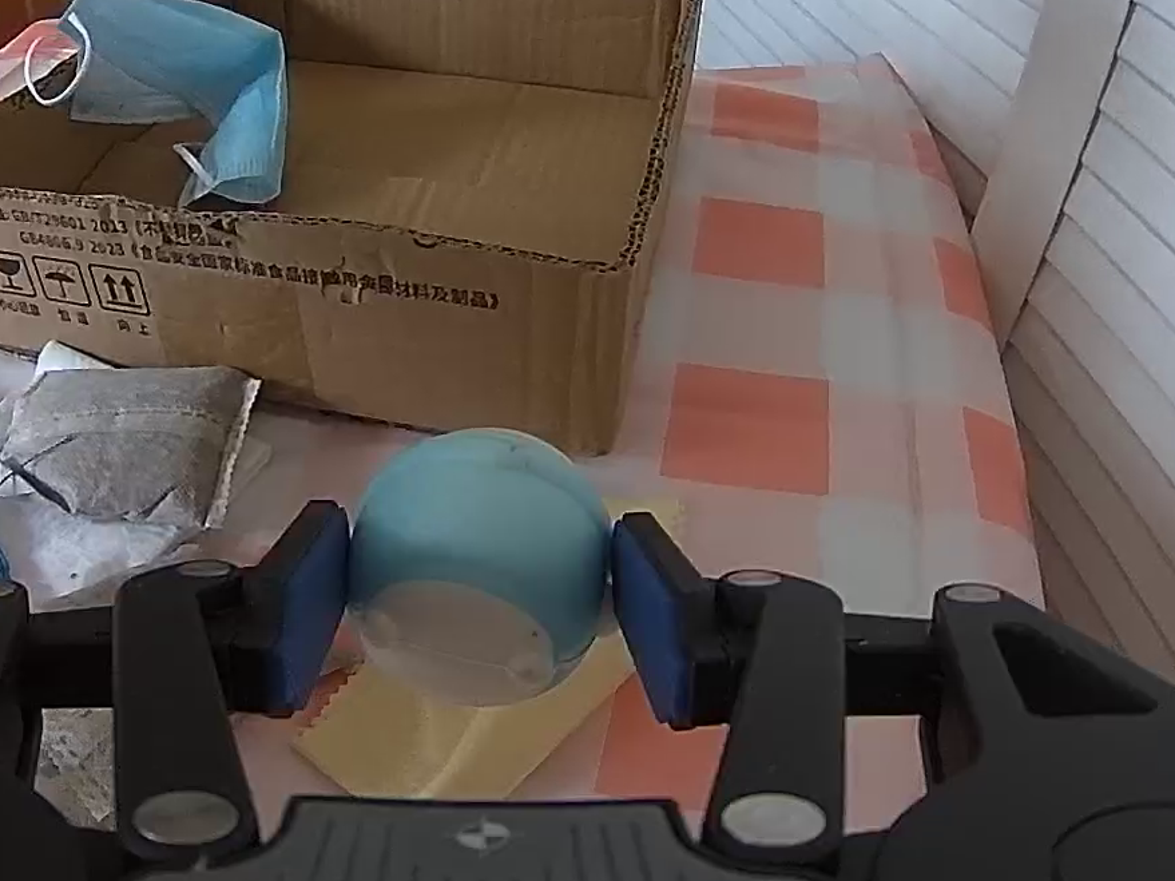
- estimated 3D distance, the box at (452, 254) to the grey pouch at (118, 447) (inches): 5
